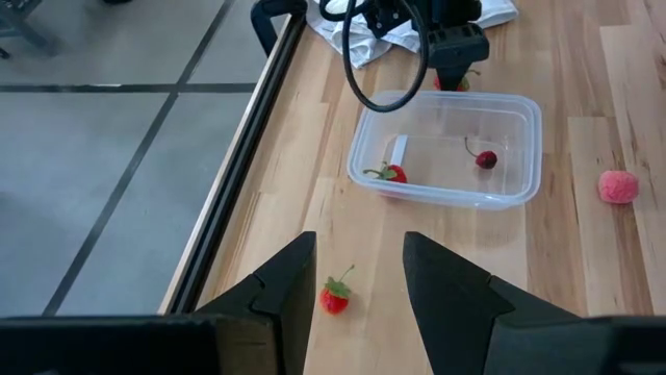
(1) Please report the distance between the lens and the red strawberry at (390, 174). Roughly is fine.
Solution: 367 millimetres
(2) Depth of the surface at (402, 235) from the viewer? Roughly is fine.
Solution: 341 millimetres
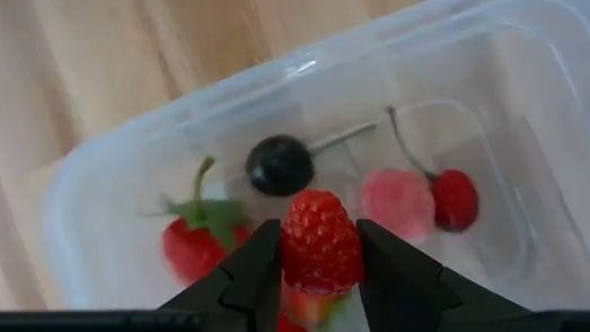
(3) Please report the distance between the lens and the strawberry at (190, 245). Roughly is fine.
Solution: 138 millimetres
(4) Depth of the dark cherry at (280, 164) from the viewer? Roughly is fine.
Solution: 147 millimetres
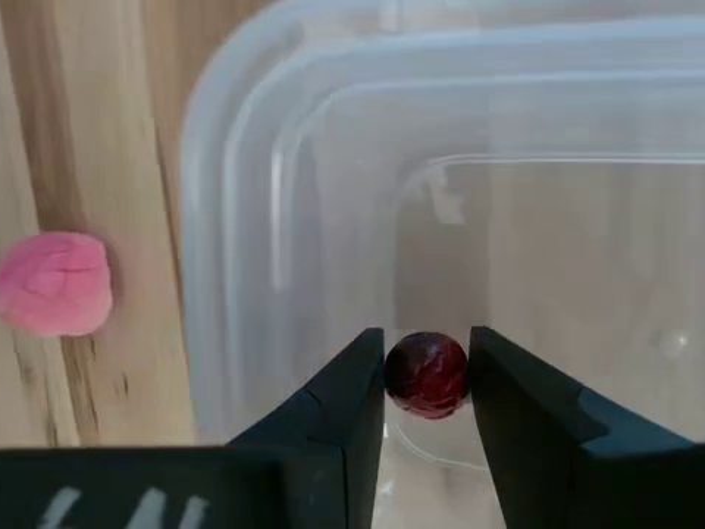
(5) Please report the distance between the lens and the surface at (497, 215). Roughly is fine.
Solution: 108 millimetres
(6) Depth of the surface at (702, 191) from the viewer? Roughly is fine.
Solution: 96 millimetres
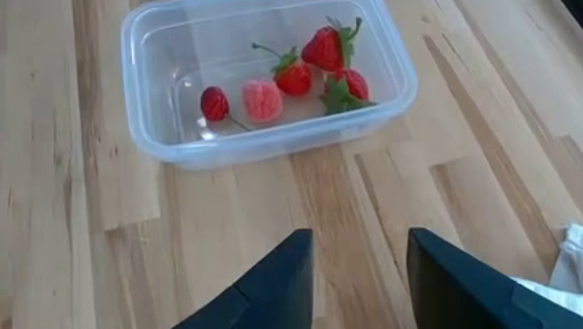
(7) Please report the distance between the lens and the surface at (226, 40). Roughly is fine.
Solution: 336 millimetres
(8) Depth of the surface at (303, 296) from the viewer? Roughly is fine.
Solution: 83 millimetres
